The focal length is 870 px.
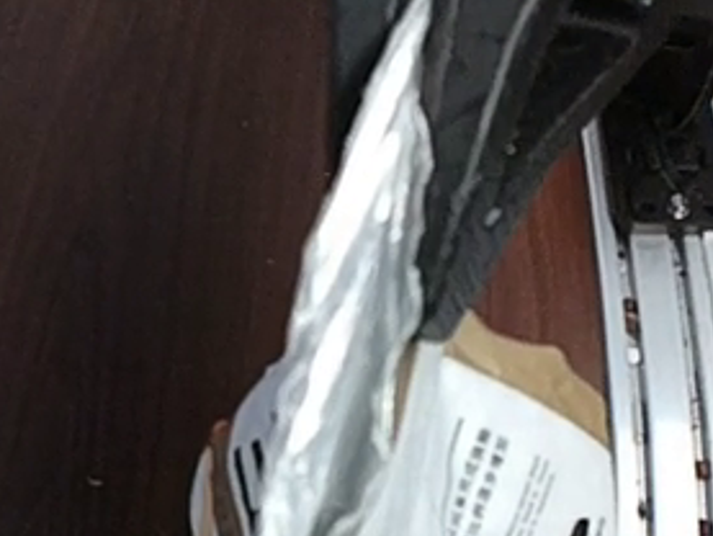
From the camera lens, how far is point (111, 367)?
43.2cm

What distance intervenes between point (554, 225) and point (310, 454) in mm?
396

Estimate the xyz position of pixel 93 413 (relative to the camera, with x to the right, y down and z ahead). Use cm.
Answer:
(-13.2, 7.3, 41.9)

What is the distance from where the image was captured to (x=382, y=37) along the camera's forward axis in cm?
9.6

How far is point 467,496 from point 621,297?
291 mm

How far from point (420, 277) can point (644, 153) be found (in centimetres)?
39.5

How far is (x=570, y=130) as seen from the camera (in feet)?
0.419

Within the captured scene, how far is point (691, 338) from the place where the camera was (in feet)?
1.374

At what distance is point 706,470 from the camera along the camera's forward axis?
0.383 m

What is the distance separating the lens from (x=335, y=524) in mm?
86

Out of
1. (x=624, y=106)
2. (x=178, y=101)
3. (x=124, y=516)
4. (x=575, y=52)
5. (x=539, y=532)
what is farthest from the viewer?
(x=178, y=101)

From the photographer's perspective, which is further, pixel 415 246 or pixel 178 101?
pixel 178 101

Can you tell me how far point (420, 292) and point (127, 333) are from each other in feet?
1.206

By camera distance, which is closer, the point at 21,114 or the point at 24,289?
the point at 24,289

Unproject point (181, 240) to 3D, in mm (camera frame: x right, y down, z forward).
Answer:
(-95, -15, 469)

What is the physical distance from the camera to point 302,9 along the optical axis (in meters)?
0.555

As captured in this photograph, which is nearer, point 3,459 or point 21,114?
point 3,459

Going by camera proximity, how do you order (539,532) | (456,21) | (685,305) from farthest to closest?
(685,305) > (539,532) > (456,21)

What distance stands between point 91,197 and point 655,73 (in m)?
0.324

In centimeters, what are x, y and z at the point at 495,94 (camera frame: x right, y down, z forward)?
(1.5, -1.9, 9.1)

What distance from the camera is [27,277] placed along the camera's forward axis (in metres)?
0.466

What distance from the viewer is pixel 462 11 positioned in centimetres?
9.2

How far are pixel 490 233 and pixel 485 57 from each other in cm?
2.3
